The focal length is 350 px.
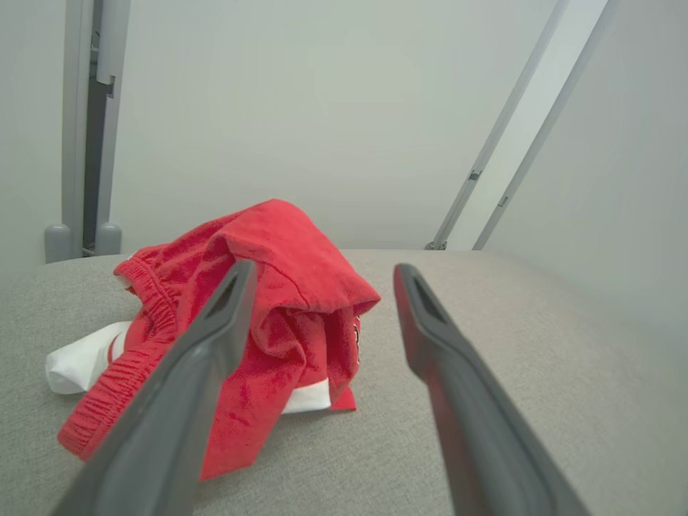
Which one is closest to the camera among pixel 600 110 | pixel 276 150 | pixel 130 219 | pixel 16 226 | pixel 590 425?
pixel 590 425

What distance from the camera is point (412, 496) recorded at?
0.238 m

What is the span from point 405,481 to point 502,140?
110.6 centimetres

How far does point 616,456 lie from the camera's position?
0.373m

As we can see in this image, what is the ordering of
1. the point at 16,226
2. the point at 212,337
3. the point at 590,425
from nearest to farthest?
the point at 212,337 < the point at 590,425 < the point at 16,226

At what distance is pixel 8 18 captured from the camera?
1.340 feet

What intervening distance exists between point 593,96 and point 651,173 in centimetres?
24.3

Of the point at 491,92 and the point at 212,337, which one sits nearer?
the point at 212,337

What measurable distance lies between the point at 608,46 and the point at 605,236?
46.0 centimetres

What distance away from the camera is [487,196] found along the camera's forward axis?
1207 mm

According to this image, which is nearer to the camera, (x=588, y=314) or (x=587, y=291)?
(x=588, y=314)

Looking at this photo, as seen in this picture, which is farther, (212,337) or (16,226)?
(16,226)

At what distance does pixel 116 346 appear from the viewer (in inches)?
8.08

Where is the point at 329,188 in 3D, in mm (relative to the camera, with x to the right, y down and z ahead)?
(-39, -179, 903)

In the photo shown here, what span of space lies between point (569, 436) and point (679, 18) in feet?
3.014

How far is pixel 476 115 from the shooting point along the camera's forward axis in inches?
42.65

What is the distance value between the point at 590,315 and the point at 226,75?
84.8 cm

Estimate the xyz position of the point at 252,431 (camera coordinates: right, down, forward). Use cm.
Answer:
(-4.9, 9.3, 18.6)

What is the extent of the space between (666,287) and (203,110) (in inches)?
40.23

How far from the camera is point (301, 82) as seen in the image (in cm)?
69.7

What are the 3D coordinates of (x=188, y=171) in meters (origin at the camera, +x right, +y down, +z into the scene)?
(-0.304, -0.168, 0.665)

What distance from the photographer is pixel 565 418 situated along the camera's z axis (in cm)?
38.8

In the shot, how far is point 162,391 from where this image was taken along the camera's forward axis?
6.4cm
